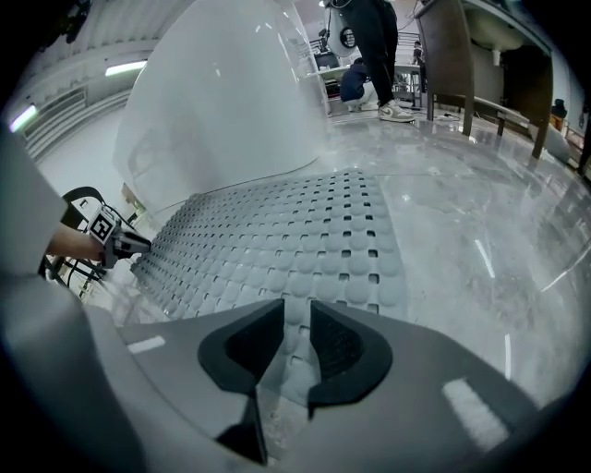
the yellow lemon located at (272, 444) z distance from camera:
can't see any yellow lemon
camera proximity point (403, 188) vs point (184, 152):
point (403, 188)
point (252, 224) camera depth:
19.4 centimeters
